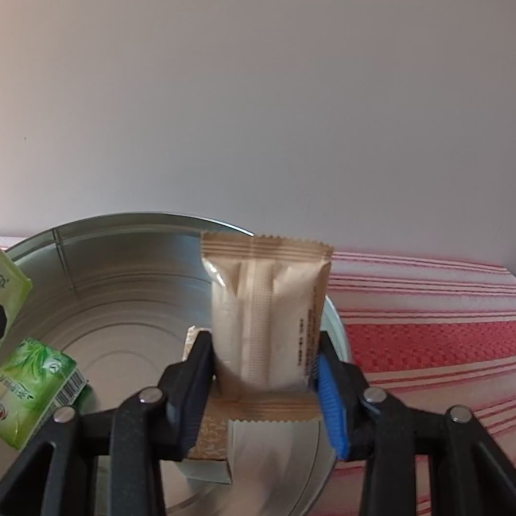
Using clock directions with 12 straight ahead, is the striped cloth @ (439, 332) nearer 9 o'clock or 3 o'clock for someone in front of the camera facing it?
9 o'clock
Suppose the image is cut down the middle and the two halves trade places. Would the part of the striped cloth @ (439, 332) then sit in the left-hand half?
yes
